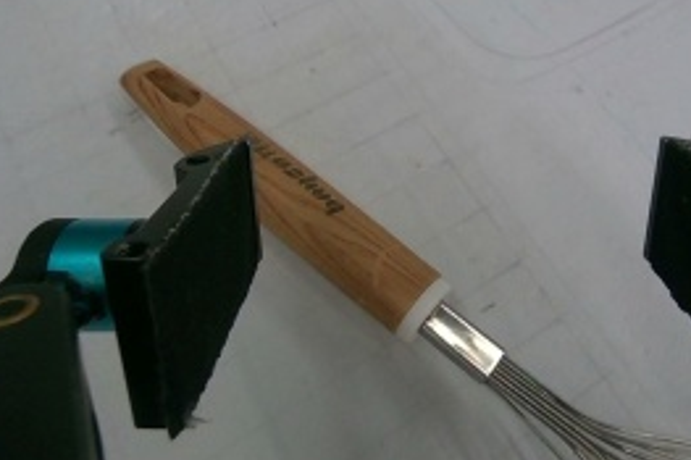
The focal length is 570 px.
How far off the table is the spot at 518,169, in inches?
0.0
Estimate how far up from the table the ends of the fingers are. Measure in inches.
2.4
